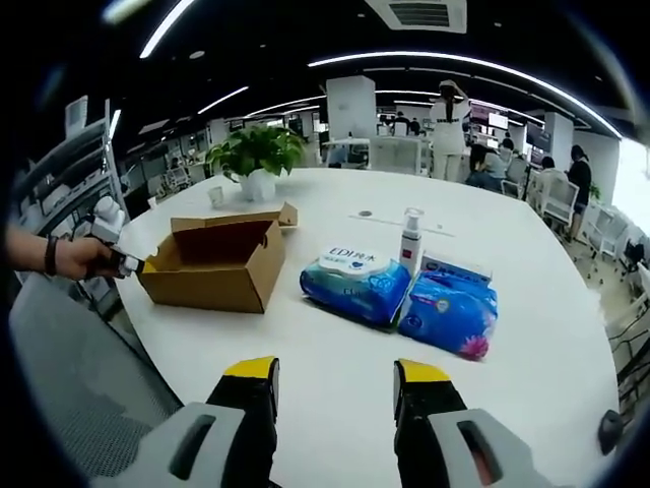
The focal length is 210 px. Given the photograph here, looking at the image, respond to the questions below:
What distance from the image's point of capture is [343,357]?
24.9 cm

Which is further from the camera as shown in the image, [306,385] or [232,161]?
[232,161]

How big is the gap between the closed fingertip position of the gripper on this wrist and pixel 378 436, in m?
0.131

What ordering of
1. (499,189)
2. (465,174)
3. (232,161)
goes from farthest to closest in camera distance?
(465,174), (499,189), (232,161)

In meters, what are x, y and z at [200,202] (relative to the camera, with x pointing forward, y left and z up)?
(0.915, 0.694, 0.303)

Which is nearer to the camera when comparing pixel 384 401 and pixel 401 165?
pixel 384 401

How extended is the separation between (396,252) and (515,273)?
0.276 metres

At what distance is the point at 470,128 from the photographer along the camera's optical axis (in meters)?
2.318

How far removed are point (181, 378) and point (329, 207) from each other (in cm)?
59.0

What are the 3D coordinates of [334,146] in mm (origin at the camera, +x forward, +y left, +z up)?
(3933, 27, 2341)

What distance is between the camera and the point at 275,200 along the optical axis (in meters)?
0.761

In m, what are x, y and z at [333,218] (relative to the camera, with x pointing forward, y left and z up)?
(0.588, 0.006, 0.121)

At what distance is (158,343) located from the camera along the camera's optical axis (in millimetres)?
255

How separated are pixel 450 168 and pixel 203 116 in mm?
6190

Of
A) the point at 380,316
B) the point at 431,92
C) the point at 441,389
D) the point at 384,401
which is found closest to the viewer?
the point at 441,389

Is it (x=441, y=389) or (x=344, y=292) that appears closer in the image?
(x=441, y=389)

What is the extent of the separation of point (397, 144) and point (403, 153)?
3.62 inches

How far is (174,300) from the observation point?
32.6cm

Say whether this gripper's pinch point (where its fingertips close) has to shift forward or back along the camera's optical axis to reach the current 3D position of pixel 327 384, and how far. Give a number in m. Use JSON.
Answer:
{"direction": "forward", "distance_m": 0.092}

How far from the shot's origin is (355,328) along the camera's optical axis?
28.6cm

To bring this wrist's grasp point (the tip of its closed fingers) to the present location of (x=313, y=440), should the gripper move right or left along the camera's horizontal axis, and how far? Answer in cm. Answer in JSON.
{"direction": "left", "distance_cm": 3.4}

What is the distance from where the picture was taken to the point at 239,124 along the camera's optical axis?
15.308ft

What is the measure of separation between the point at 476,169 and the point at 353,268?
304.9cm

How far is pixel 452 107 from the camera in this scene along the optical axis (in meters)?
1.776

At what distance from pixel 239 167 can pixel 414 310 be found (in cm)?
73.8

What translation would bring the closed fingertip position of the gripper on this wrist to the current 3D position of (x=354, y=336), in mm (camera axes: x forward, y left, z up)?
(148, -14, -44)

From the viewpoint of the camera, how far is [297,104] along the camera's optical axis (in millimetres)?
4547
